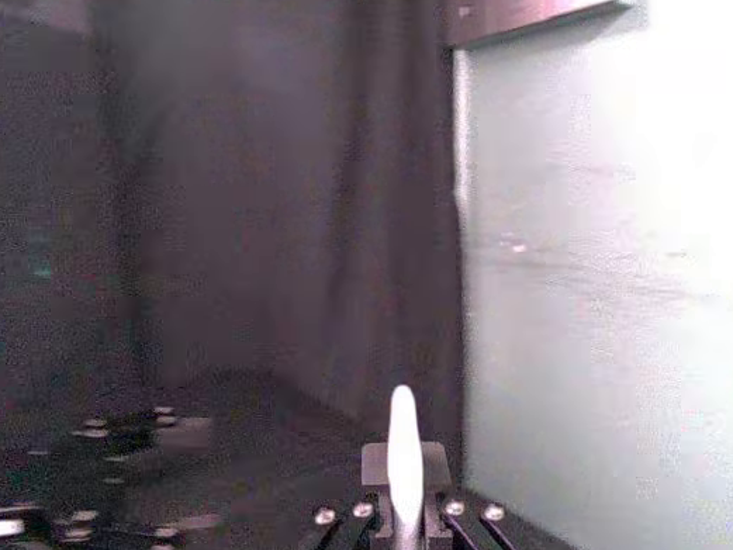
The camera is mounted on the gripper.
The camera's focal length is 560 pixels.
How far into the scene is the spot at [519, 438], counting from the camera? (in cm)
83.6 cm
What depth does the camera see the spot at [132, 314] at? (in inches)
29.9 in
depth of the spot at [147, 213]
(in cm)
74.2 cm
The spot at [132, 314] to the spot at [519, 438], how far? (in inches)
23.1 in
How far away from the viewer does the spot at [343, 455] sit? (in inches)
22.8 in
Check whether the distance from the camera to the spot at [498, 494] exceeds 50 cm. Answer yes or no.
Yes
